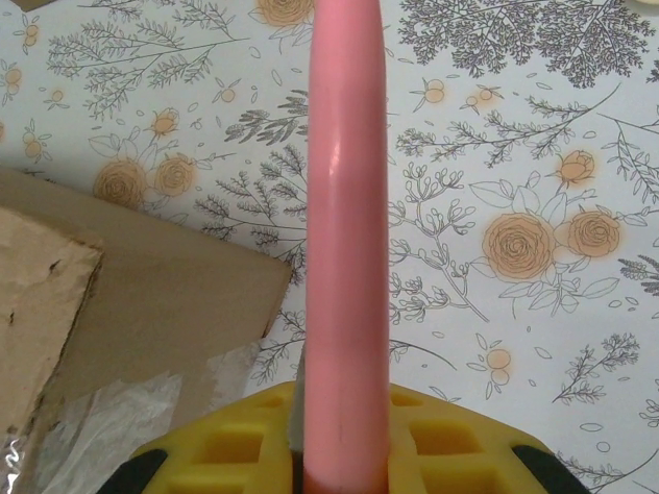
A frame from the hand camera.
pixel x=529, y=438 depth estimate (mm)	66
which nearer pixel x=188, y=305 vs pixel x=410, y=151	pixel x=188, y=305
pixel x=342, y=129 → pixel x=529, y=438 length (mm)	59
